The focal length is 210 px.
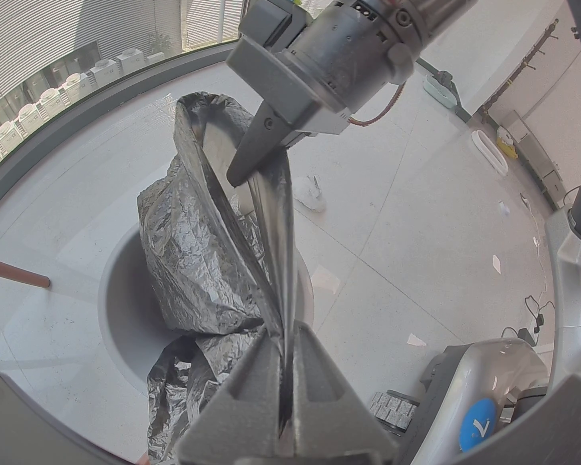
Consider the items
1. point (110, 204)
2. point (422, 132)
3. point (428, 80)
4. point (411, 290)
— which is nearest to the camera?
point (110, 204)

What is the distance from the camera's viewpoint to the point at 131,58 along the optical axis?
1.555ft

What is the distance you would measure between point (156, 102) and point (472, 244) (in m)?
1.383

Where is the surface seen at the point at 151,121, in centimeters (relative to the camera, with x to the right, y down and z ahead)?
(-47.6, -37.6, 56.7)

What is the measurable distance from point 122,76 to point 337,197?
89.3 cm

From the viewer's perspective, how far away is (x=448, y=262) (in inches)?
24.95

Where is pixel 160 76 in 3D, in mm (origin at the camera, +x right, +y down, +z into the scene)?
(-507, -605, 597)

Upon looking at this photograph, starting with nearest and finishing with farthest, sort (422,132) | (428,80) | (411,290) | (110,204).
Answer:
(110,204), (411,290), (422,132), (428,80)

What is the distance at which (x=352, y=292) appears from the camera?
51.2cm

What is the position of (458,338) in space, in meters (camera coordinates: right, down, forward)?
(0.526, 0.337, 0.516)

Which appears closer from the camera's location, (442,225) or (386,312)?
(386,312)

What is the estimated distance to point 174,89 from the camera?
2.174 ft

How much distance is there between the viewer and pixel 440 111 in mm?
1352

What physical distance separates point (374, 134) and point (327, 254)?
65.7 centimetres

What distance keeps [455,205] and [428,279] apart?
0.453m

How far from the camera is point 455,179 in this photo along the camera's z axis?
89.2 cm

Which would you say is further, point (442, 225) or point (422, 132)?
point (422, 132)

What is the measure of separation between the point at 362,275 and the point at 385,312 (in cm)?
11.7

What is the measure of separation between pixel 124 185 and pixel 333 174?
0.633 m

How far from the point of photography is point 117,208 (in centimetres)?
42.6

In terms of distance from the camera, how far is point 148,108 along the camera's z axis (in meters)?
0.589

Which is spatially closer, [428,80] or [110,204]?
[110,204]

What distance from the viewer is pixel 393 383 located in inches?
16.92
